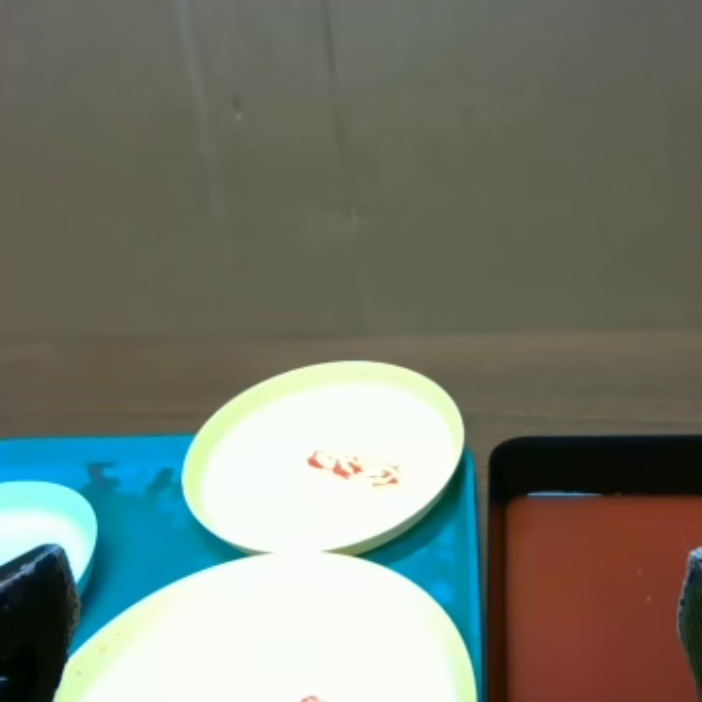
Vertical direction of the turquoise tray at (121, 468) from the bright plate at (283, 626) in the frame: up
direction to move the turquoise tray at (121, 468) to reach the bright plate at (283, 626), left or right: right
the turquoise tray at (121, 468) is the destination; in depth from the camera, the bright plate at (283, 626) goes farther
